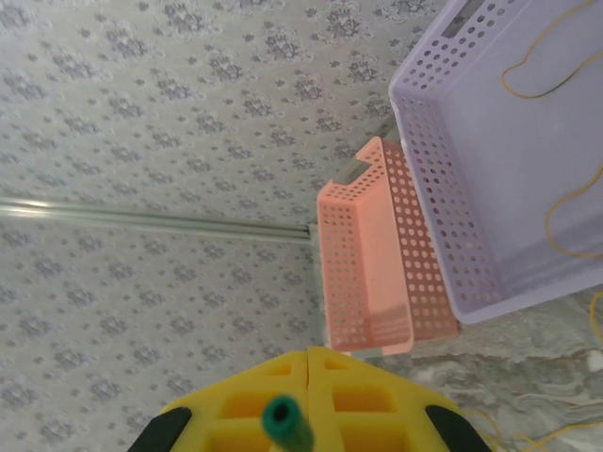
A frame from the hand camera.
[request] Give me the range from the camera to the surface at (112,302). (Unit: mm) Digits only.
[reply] 733
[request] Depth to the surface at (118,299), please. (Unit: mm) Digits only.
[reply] 740
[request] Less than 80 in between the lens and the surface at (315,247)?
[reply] Yes.
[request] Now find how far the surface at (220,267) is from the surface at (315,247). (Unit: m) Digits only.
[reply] 0.227
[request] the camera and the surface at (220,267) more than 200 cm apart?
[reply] No.
